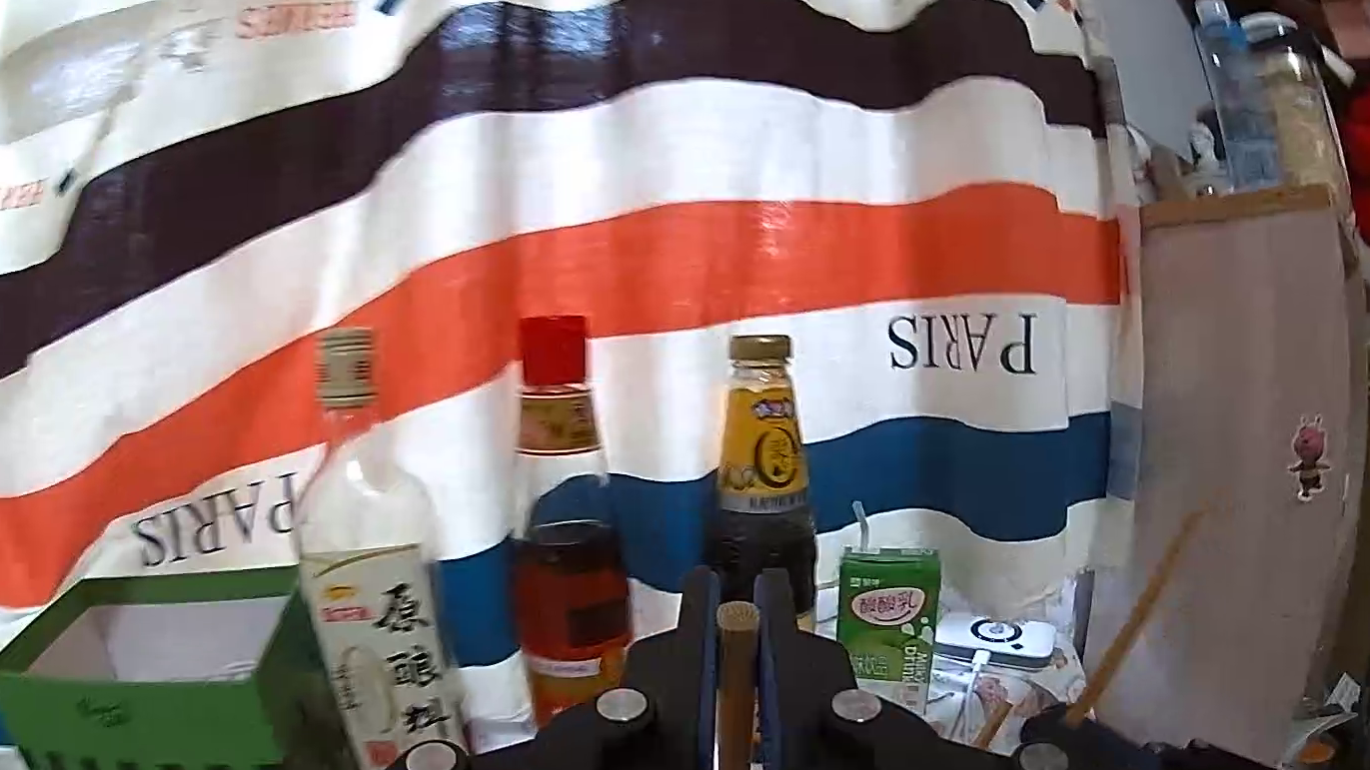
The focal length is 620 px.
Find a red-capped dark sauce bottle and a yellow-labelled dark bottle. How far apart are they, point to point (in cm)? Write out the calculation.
Red-capped dark sauce bottle: pixel (567, 540), depth ≈ 27.8 cm
Yellow-labelled dark bottle: pixel (766, 480), depth ≈ 30.4 cm
Gap in the image plane ≈ 9.9 cm
Depth gap = 30.4 - 27.8 = 2.6 cm
Distance = √(gap in the image plane² + depth gap²) = √(9.9² + 2.6²) = 10.2 cm
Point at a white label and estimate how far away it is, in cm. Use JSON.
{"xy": [372, 590], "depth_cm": 23.0}
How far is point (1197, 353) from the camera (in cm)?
32.3
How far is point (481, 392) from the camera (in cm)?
27.3
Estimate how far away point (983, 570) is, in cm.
33.9
